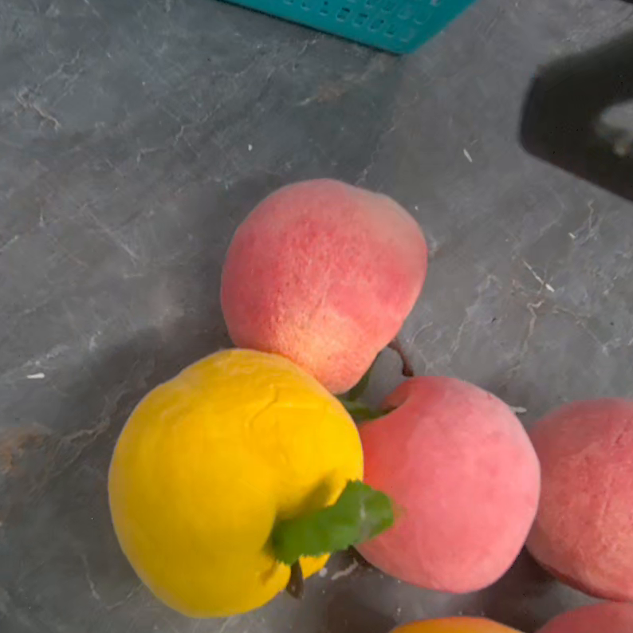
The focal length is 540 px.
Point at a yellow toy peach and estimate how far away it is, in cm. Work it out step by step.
Pixel: (237, 483)
Opposite edges: (123, 552), (346, 411)
Size in pixels = sqrt((346 - 123)**2 + (552 - 411)**2) = 264 px
True size ~ 7.5 cm
Distance = focal length * true size / size in pixels = 540 * 7.5 / 264 = 15.3 cm
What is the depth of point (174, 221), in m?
0.243
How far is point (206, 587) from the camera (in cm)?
14.9
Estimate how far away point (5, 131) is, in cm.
22.8
